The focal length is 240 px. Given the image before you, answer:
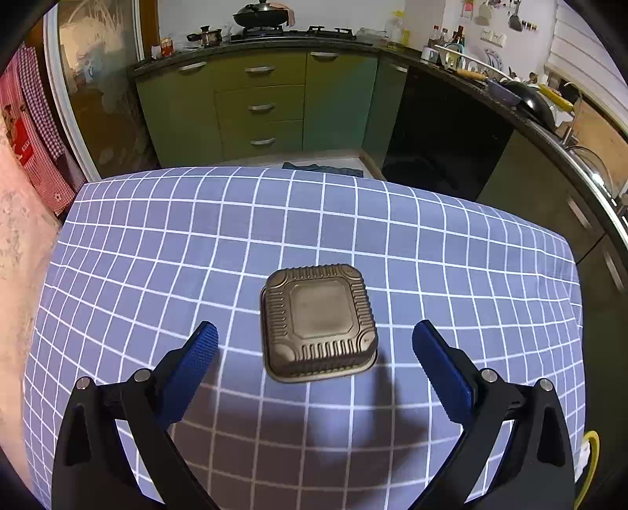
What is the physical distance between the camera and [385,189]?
182 mm

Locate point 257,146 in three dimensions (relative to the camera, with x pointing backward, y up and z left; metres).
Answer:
(-1.252, 0.643, 0.310)

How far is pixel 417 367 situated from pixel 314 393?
2.58 inches

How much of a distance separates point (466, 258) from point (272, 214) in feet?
0.53

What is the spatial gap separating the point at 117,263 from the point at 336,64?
1.29 meters

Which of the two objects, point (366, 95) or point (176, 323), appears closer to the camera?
point (176, 323)

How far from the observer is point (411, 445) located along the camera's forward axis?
10.2 cm

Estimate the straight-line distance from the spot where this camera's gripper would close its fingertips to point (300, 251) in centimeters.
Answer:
5.8

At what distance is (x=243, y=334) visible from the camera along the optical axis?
0.456 feet

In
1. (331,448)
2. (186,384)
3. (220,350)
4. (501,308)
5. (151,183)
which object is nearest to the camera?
(186,384)

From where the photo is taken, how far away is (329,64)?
923 mm

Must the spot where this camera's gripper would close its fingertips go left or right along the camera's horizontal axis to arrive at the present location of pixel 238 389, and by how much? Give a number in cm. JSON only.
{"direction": "left", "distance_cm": 4.2}

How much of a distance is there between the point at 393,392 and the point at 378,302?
0.06m

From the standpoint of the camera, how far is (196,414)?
107 millimetres

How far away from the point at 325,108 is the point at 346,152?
352 millimetres

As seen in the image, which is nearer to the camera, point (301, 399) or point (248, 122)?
point (301, 399)

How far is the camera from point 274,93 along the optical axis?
39.60 inches

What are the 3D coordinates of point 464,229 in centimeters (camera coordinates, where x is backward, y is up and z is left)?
(-17.6, 2.6, -13.1)

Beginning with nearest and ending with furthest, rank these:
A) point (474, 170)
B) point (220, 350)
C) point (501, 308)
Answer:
point (220, 350) < point (501, 308) < point (474, 170)

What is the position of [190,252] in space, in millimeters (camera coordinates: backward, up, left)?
(-168, 5, 92)

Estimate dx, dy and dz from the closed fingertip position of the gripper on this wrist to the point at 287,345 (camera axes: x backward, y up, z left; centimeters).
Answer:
(1.9, -0.7, 1.1)

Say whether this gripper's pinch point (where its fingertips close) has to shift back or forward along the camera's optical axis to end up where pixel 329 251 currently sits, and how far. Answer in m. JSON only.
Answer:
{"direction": "forward", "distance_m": 0.042}

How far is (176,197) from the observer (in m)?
0.18

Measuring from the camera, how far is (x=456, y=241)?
17.5 centimetres

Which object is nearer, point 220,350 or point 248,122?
point 220,350

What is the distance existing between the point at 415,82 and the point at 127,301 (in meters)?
1.18

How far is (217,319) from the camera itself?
0.14 meters
